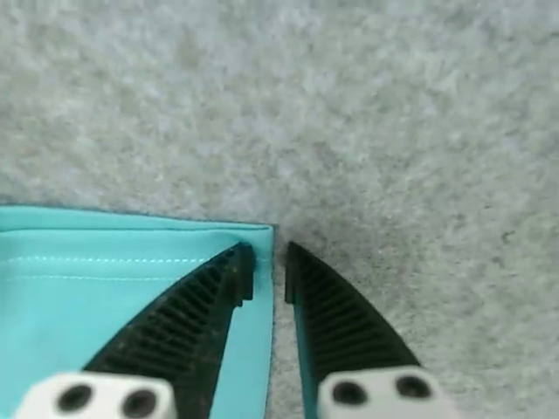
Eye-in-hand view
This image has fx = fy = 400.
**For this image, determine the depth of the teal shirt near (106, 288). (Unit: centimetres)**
12.7 centimetres

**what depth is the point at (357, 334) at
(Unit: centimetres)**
9.1 centimetres

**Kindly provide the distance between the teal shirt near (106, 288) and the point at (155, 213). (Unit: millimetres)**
33 millimetres

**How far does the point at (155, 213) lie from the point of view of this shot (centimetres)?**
11.5 centimetres

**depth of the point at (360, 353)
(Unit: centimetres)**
8.5 centimetres

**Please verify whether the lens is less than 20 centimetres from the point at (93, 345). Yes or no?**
yes

